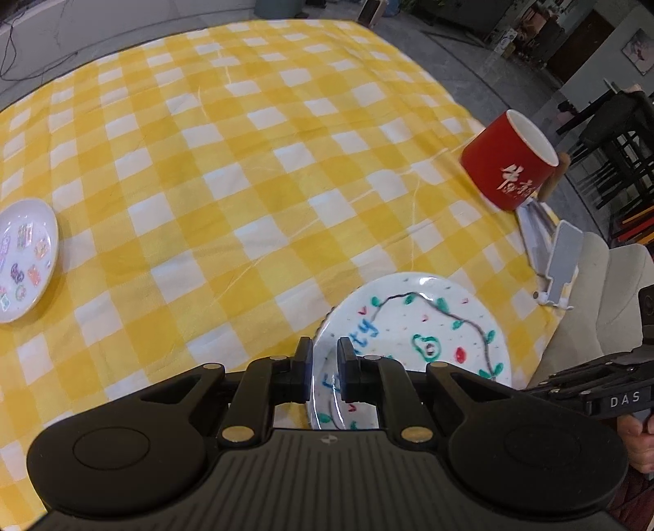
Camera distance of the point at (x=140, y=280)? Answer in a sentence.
In camera coordinates, the point at (x=140, y=280) has a depth of 173 mm.
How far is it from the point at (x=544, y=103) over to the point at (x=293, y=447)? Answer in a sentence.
The estimated distance from the point at (x=293, y=447) to the point at (x=544, y=103) is 3494 mm.
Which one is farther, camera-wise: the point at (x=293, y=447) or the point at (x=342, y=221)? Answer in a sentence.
Seen from the camera, of the point at (x=293, y=447) and the point at (x=342, y=221) the further one is the point at (x=342, y=221).
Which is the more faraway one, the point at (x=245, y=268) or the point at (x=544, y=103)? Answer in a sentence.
Of the point at (x=245, y=268) and the point at (x=544, y=103), the camera is farther from the point at (x=544, y=103).
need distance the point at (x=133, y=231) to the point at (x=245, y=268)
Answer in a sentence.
The 3D distance between the point at (x=133, y=231) and the point at (x=245, y=268) comes to 88 mm.
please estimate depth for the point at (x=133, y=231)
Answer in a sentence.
The distance between the lens and the point at (x=133, y=231) is 182 mm.
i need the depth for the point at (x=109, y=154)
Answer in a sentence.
In this image, the depth of the point at (x=109, y=154) is roughly 196 mm.
